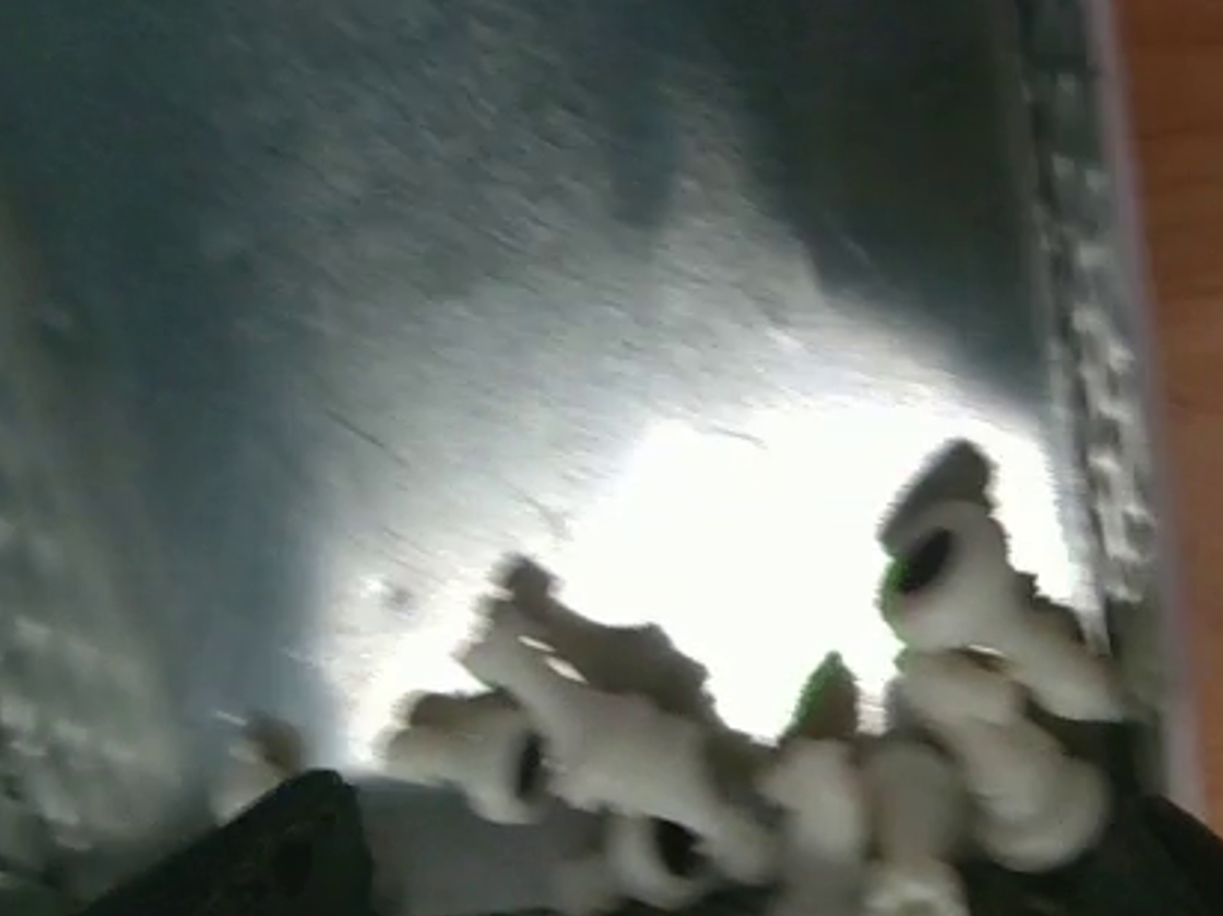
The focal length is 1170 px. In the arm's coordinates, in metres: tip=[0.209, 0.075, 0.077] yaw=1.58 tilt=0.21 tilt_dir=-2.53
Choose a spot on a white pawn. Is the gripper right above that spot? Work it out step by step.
White pawn: pixel (956, 593)
Spot straight below the gripper: (804, 529)
Offset right in the picture ≈ 0.019 m
Offset up in the picture ≈ -0.001 m
Picture right, in the arm's axes = (cos(yaw), sin(yaw)) = (cos(1.58), sin(1.58)) = (-0.009, 1.000)
Picture up, in the arm's axes = (-sin(yaw), cos(yaw)) = (-1.000, -0.009)
Move = offset right × picture right + offset up × picture up = 0.019 × (-0.009, 1.000) + (-0.001) × (-1.000, -0.009) = (0.001, 0.019) m
Target = tip + move = (0.209, 0.075) + (0.001, 0.019) = (0.210, 0.094) m
Length of the move = √(0.001² + 0.019²) = 0.019 m
Lined up (within 0.02 m)? 0.019 < 0.02, so yes
